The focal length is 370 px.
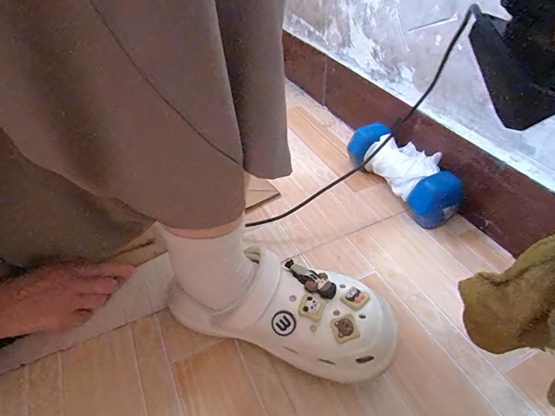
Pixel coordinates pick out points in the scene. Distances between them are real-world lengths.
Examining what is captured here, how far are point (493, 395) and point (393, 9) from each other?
507 millimetres

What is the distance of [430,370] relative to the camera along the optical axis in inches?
14.76

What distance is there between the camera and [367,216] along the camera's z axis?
0.537 metres

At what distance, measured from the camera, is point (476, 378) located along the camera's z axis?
0.366 meters

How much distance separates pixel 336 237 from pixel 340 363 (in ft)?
0.680

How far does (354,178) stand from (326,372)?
337mm

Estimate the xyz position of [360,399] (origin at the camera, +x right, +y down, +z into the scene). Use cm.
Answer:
(7.9, 18.3, 35.3)

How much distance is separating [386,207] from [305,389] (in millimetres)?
292

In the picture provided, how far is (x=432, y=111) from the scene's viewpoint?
0.527m

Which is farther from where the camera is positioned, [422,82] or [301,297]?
[422,82]

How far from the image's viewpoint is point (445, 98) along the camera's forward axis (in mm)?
510

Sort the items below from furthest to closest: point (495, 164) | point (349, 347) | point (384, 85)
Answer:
point (384, 85), point (495, 164), point (349, 347)

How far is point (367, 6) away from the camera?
583 millimetres

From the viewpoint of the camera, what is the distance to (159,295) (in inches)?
18.36

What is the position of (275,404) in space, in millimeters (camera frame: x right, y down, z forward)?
(-2, 189, 355)

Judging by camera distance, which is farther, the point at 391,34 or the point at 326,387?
the point at 391,34

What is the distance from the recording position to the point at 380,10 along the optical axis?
55.9cm

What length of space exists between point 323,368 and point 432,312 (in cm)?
15.8

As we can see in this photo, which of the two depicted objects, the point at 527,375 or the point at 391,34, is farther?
the point at 391,34

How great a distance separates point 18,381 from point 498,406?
1.548ft

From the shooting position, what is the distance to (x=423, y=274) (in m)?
0.456

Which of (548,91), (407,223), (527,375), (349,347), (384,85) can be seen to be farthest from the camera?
(384,85)

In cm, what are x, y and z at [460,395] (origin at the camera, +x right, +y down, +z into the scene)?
(17.8, 18.2, 35.8)
